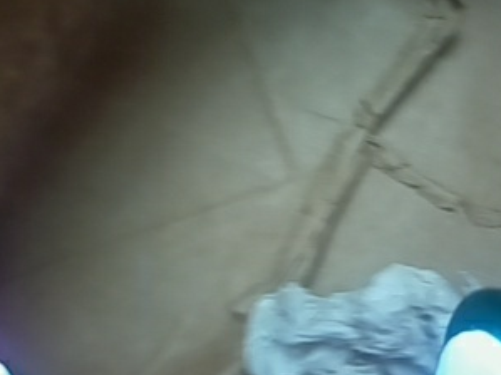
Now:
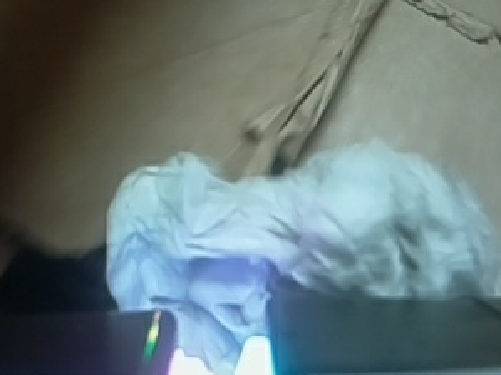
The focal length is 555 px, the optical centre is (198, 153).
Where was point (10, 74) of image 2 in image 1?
[30, 228]
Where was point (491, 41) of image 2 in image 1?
[458, 209]
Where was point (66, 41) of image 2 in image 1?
[77, 198]
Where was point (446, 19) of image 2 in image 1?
[417, 187]
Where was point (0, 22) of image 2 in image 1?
[18, 177]
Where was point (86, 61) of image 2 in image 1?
[96, 218]
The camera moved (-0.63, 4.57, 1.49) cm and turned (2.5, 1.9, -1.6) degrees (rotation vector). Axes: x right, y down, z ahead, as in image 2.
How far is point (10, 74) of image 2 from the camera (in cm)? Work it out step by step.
Same point in image 1: (30, 228)
Lens distortion: small
Corrected for the turn = (30, 228) rotated by (-2.5, -1.9, 1.6) degrees = (6, 249)
Parallax in y = 249 - 74 = 175 px
Pixels from centre = 249 - 153 = 96 px
Depth = (focal length × move down - pixels from centre × move ahead) / parallax = (555 × 4.57 - 96 × 1.49) / 175 = (2536.35 - 143.04) / 175 = 2393.31 / 175 = 13.7 cm
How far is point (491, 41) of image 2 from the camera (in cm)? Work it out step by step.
Same point in image 1: (458, 209)
Lens distortion: too large to triangulate
Depth by eye ≈ 11.9 cm
